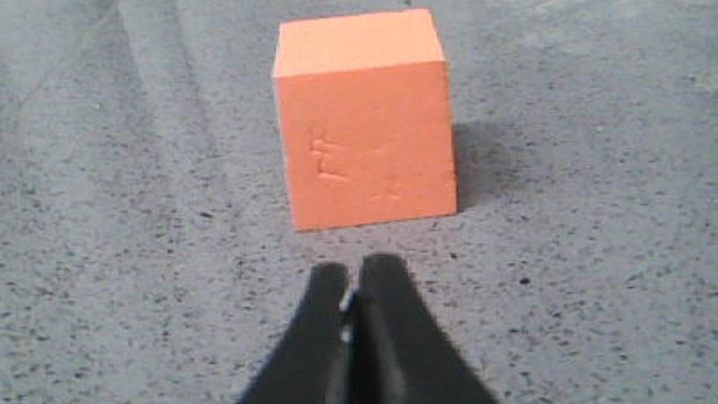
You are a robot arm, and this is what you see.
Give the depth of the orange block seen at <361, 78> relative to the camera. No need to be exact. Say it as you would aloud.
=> twelve inches
